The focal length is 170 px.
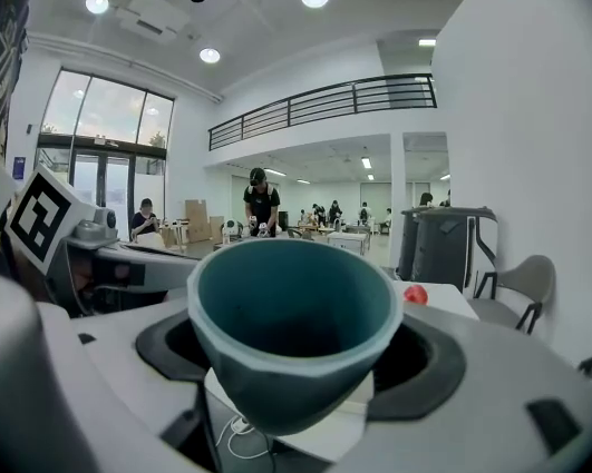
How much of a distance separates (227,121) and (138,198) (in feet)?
11.08

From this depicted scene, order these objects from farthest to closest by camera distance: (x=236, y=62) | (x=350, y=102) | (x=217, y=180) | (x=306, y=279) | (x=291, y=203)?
(x=291, y=203) → (x=217, y=180) → (x=236, y=62) → (x=350, y=102) → (x=306, y=279)

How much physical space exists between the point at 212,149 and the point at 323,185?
13.818ft

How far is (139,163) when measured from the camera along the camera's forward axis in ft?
10.64

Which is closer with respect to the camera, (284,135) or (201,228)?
(284,135)

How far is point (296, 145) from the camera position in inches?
125.62

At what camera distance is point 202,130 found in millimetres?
4359

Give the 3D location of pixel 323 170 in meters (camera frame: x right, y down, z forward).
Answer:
(0.971, -2.243, 5.448)

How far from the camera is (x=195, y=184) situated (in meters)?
4.61

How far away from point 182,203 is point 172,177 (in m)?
0.81

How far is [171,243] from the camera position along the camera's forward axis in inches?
140.88

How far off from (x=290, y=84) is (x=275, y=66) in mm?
928

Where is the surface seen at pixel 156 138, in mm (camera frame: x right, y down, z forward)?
(-3988, -2687, 3431)

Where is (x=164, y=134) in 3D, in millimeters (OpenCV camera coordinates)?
(-3874, -2905, 3581)

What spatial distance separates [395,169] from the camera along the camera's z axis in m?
2.43

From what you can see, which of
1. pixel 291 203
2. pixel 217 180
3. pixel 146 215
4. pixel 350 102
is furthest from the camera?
pixel 291 203

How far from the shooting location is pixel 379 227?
230.44 inches

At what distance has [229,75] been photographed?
342.5cm

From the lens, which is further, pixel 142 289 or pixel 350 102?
pixel 350 102

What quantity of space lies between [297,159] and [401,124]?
298.0cm

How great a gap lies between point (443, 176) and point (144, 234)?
7.64m

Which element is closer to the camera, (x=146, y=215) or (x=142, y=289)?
(x=142, y=289)

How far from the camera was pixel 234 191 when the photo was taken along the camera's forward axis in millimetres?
5856
